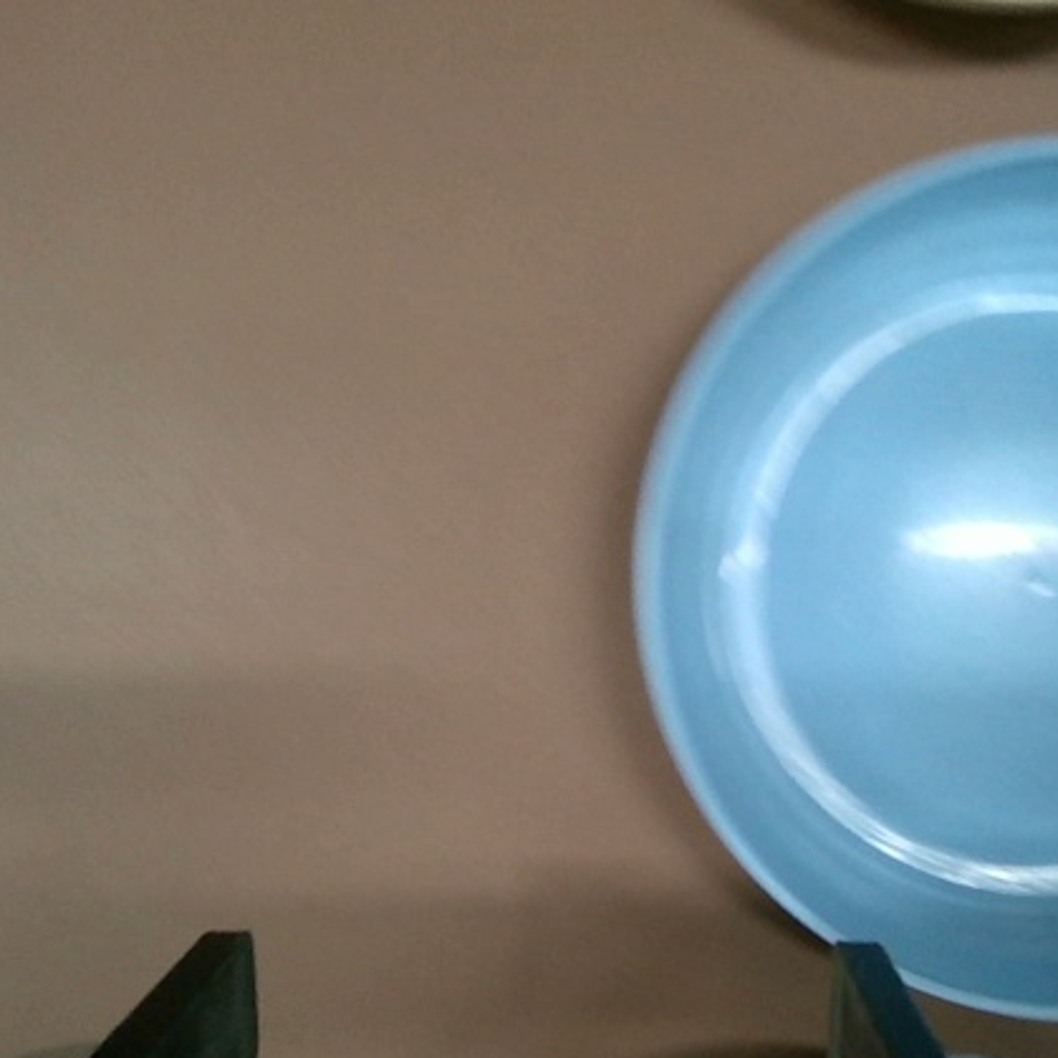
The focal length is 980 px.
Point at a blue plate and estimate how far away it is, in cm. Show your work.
Pixel: (927, 402)
Endpoints: (1020, 145), (1020, 1016)
Apparent size = 1016 − 145 = 871 px
True size ≈ 19.4 cm
Depth = focal length × true size / apparent size = 980 × 19.4 / 871 = 21.8 cm
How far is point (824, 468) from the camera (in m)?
0.235
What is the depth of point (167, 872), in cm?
24.0
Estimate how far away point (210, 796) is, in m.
0.240
